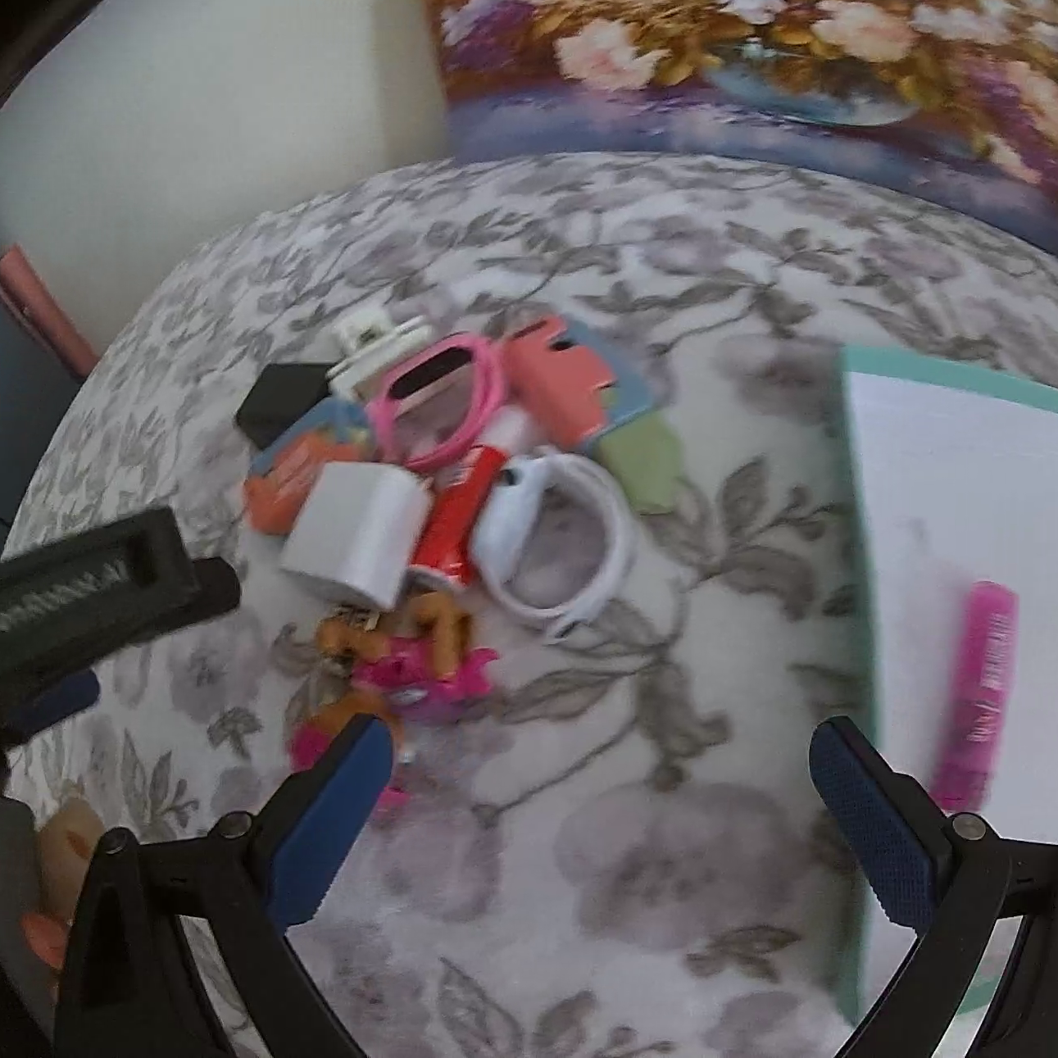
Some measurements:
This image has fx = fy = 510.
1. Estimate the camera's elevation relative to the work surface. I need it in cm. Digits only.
15.9
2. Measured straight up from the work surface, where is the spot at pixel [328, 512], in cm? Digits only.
4.1
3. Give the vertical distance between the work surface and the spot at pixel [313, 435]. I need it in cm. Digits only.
3.4
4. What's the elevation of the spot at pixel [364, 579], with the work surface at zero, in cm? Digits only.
3.8
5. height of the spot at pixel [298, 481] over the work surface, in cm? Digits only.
2.6
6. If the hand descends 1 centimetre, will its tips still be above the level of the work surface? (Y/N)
Y
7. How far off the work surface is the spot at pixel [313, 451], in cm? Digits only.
3.2
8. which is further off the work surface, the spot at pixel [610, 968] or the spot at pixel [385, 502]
spot at pixel [385, 502]
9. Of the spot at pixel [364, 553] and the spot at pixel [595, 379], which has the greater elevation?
spot at pixel [364, 553]
